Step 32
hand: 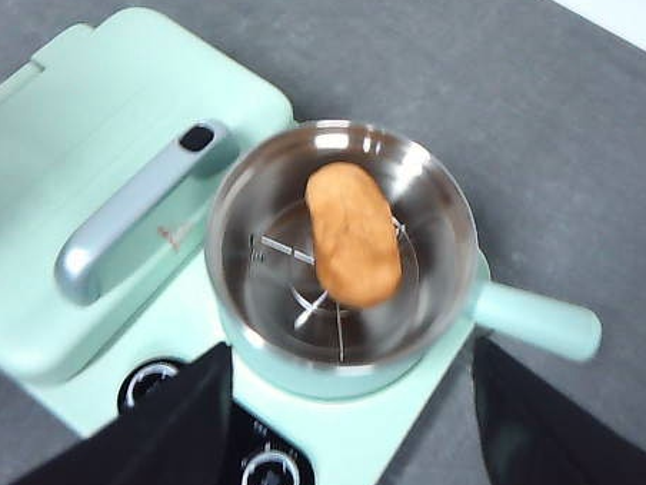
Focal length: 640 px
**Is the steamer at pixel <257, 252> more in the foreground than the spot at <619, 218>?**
Yes

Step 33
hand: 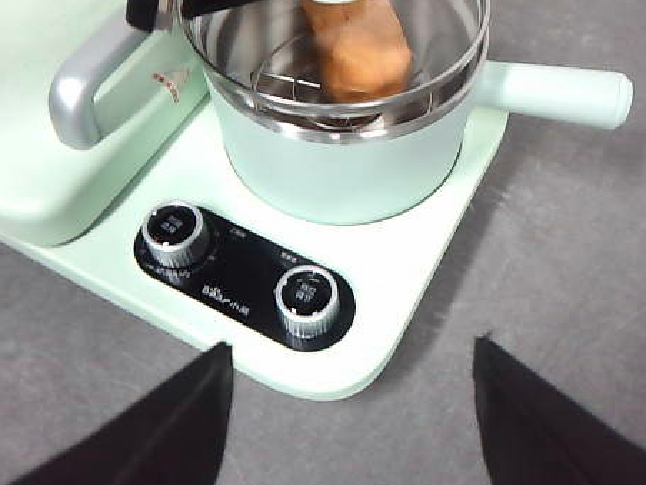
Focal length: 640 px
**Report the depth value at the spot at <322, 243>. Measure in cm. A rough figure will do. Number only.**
37

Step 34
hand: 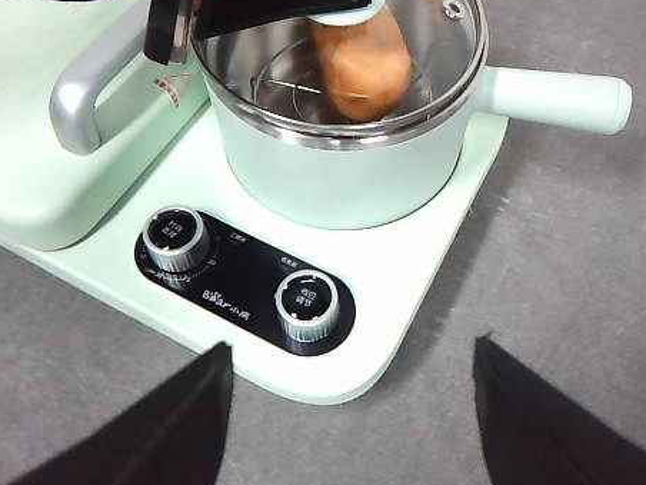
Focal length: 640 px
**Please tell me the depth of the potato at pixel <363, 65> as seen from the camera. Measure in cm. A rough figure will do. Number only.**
34

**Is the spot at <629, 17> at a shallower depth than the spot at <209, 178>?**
No

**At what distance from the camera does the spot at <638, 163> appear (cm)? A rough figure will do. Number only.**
47

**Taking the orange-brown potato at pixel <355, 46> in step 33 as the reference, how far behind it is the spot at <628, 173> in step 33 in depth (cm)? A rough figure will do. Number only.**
12

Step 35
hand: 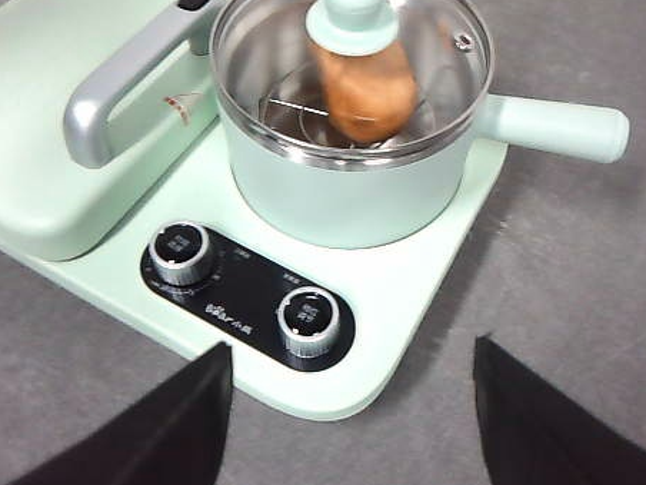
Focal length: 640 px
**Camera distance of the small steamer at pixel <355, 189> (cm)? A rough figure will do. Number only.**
34

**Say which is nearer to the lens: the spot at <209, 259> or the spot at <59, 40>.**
spot at <209, 259>

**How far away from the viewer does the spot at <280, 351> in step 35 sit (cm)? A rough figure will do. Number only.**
35

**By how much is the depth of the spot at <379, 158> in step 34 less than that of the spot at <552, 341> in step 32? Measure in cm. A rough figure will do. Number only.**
6

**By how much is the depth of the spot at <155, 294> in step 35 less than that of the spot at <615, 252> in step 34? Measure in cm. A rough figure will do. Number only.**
6

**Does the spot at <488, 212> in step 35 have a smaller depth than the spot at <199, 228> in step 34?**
No

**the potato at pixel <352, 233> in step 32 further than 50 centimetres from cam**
No

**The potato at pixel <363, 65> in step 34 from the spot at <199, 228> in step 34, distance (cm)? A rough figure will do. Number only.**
13

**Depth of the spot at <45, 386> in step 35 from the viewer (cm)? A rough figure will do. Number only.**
40

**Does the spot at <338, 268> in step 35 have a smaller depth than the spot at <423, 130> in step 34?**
No

